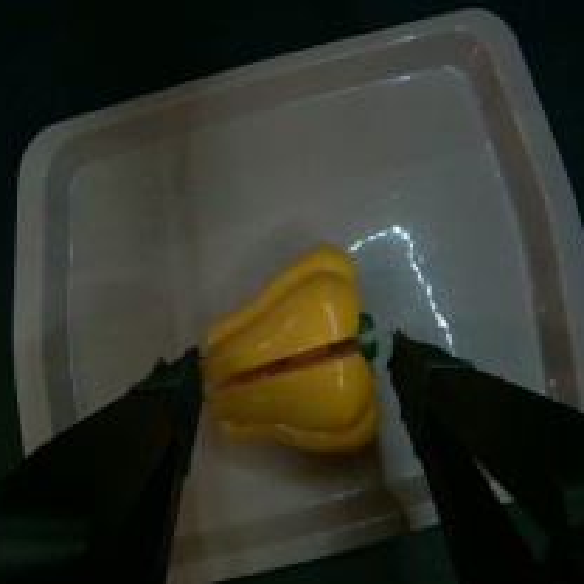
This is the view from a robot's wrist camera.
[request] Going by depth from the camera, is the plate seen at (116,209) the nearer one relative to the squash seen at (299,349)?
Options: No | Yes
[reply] No
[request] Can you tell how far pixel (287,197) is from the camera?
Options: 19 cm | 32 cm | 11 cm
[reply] 19 cm
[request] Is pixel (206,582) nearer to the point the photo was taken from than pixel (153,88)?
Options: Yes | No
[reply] Yes
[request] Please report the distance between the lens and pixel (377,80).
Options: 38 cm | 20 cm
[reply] 20 cm
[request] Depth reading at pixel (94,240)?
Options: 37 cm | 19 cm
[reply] 19 cm
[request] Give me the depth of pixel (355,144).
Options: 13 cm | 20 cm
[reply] 20 cm
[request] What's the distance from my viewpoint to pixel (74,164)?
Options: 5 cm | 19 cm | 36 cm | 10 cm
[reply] 19 cm
